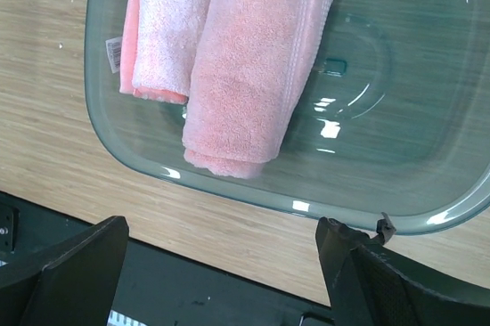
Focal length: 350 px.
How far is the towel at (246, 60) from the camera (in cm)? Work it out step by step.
Actual span ≈ 9.3 cm
Edges: (198, 45), (305, 80)
Apparent span = √((305 - 198)² + (80 - 45)²) = 113 px
Distance = focal length · actual span / apparent span = 350 · 9.3 / 113 = 28.8 cm
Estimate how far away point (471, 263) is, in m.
0.323
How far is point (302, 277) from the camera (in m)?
0.378
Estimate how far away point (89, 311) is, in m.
0.109
